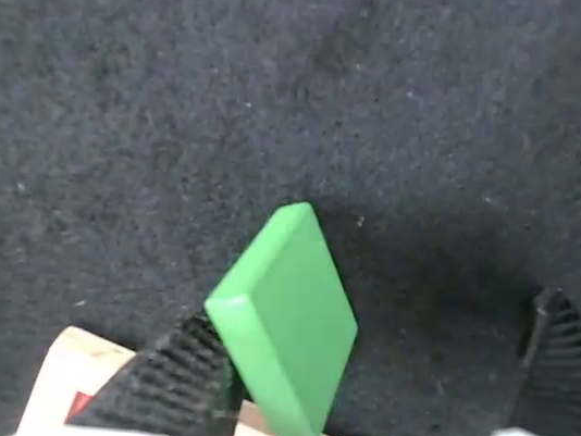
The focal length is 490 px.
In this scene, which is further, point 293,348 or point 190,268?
point 190,268

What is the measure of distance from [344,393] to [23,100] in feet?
0.342

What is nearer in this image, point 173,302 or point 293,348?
point 293,348

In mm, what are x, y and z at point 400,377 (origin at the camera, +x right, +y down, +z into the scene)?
(29, 42, 129)

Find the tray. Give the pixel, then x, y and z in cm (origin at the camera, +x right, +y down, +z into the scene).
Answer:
(60, 359), at (-5.6, 3.5, 12.3)

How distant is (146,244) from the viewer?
0.390 feet

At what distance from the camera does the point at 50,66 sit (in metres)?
0.106

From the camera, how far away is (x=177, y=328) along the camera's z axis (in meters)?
0.103

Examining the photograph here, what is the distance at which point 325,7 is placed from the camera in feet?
0.326

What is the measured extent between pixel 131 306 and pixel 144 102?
51 mm

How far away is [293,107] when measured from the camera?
0.106 meters

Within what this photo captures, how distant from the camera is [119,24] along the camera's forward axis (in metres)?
0.102

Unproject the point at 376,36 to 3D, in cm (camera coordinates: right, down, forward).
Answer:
(1.8, -3.7, 10.1)

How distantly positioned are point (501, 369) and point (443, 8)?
0.089 meters

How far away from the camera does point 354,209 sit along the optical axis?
0.372 feet

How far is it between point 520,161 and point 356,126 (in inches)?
1.46

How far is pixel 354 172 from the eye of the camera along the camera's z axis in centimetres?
11.0
